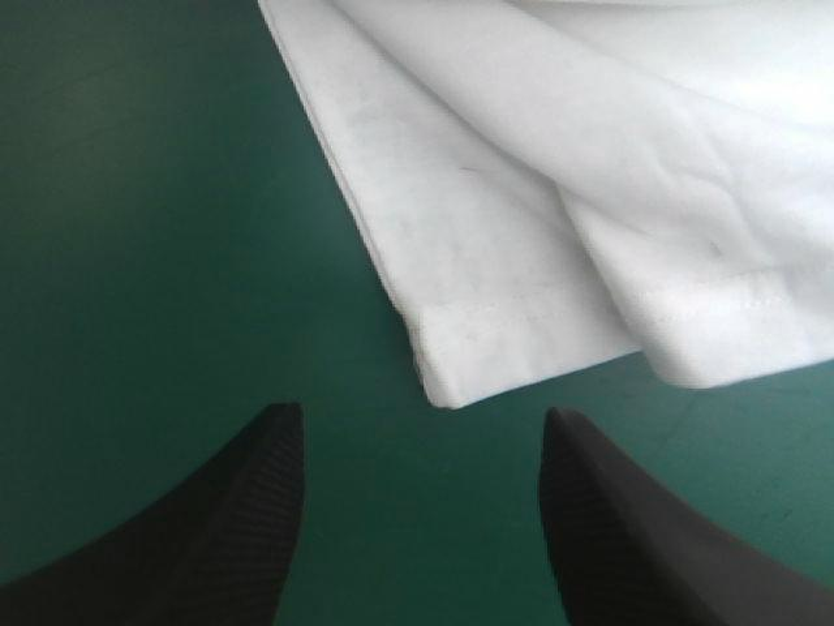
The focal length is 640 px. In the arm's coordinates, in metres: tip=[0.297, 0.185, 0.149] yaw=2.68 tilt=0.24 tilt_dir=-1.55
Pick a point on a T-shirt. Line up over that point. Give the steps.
T-shirt: at (443, 372)
Going straight down, the gripper lands at: (443, 371)
Offset right in the image ~ 0.000 m
Offset up in the image ~ -0.001 m
Image right, in the arm's axes = (cos(yaw), sin(yaw)) = (cos(2.68), sin(2.68)) = (-0.895, 0.445)
Image up, in the arm's axes = (-sin(yaw), cos(yaw)) = (-0.445, -0.895)
Move = offset right * image right + offset up * image up = 0.000 * (-0.895, 0.445) + (-0.001) * (-0.445, -0.895) = (0.000, 0.001) m
Goal = tip + move = (0.297, 0.185) + (0.000, 0.001) = (0.297, 0.186) m
Distance to move = sqrt(0.000**2 + 0.001**2) = 0.001 m
Already lined up (within 0.02 m)? 0.001 < 0.02, so yes
